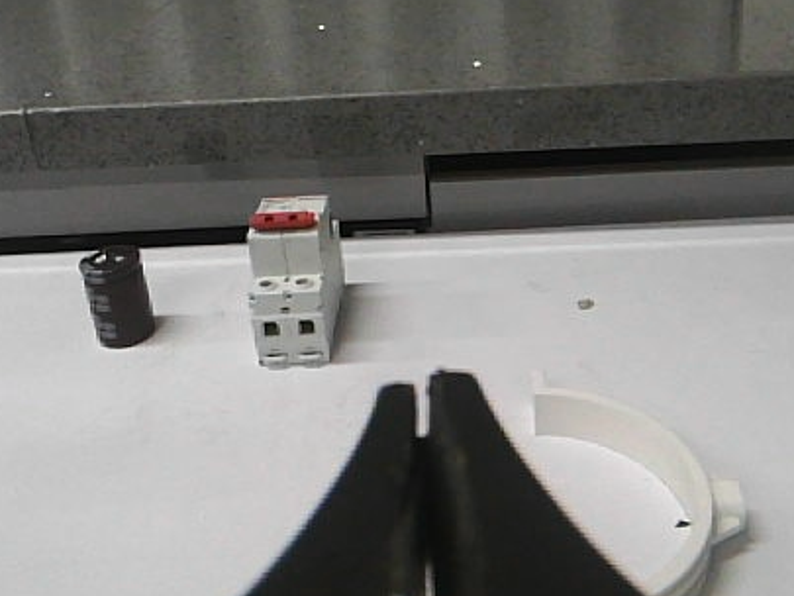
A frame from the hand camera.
To center on the small black cylinder at x=114, y=279, the arm must translate left.
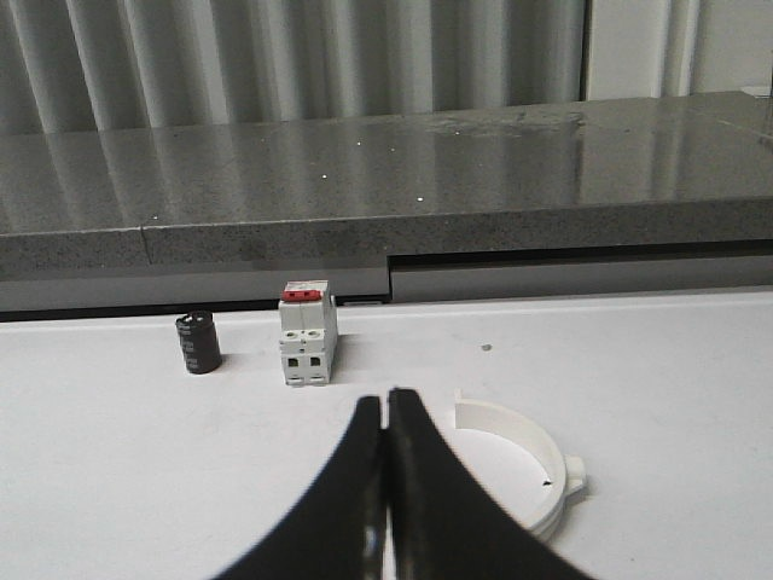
To center on the small black cylinder at x=197, y=332, the arm must translate left.
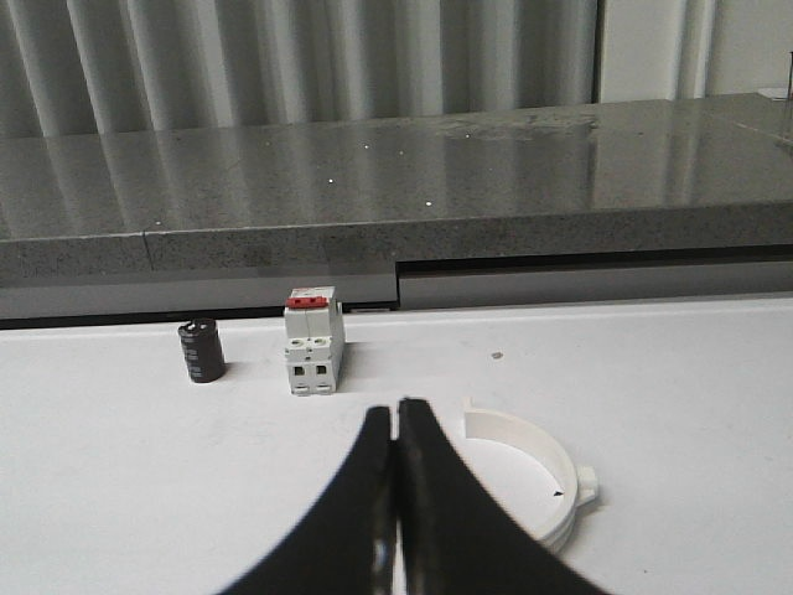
To center on the small black cylinder at x=200, y=337, the arm must translate left.
